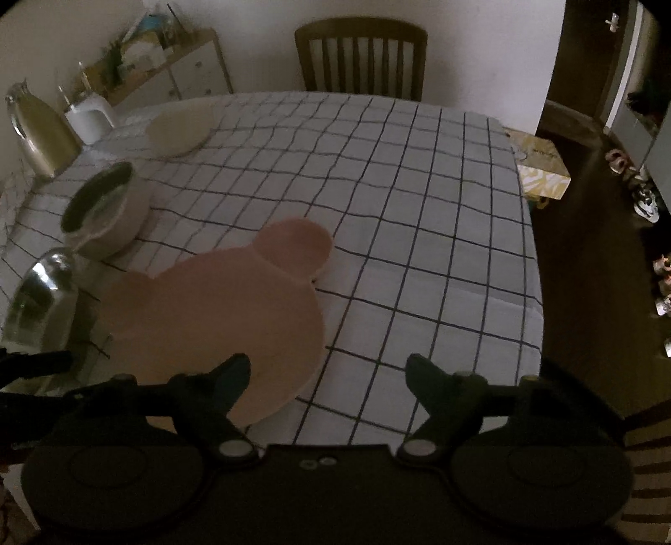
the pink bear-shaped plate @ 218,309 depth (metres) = 0.27
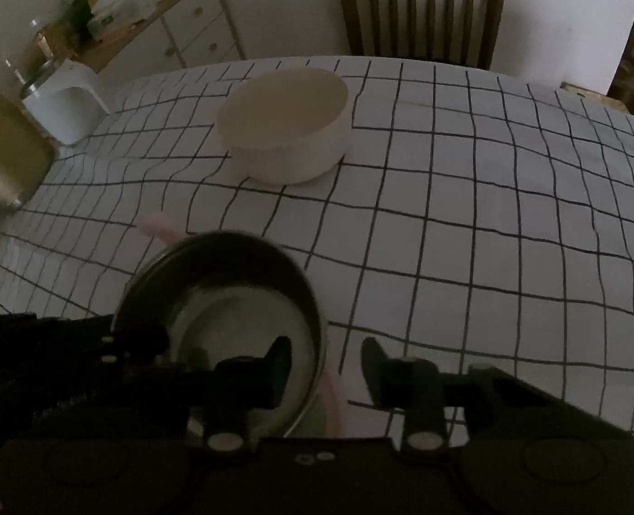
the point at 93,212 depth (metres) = 0.32
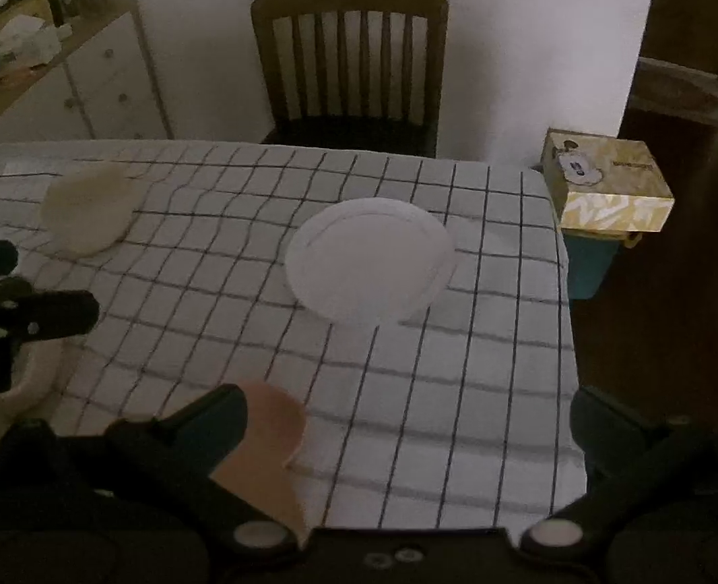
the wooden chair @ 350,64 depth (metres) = 1.15
